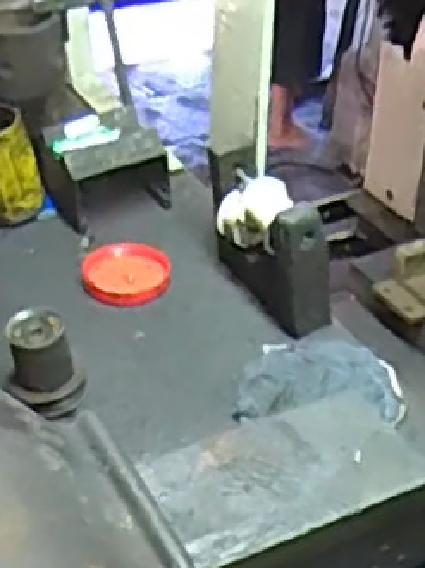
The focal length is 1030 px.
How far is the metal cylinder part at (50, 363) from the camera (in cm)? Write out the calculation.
Opposite edges: (45, 308), (45, 417)
Actual size ≈ 9.7 cm
Size in the image = 417 − 308 = 109 px
Depth = focal length × actual size ÷ size in the image = 1030 × 9.7 ÷ 109 = 91.7 cm
